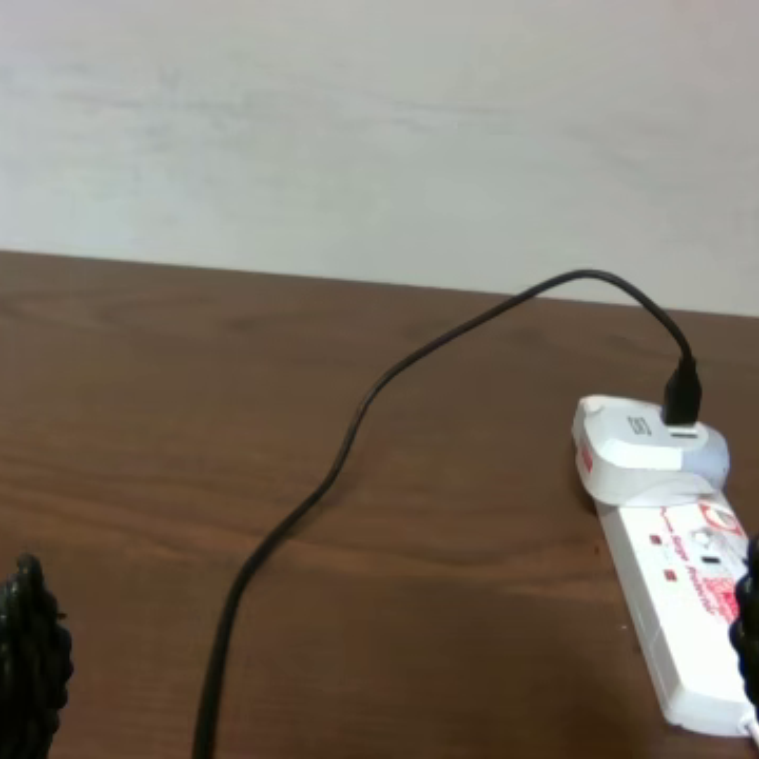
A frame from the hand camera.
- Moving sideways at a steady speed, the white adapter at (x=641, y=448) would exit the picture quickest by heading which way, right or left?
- Right.
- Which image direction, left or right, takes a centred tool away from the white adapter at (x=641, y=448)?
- Left.
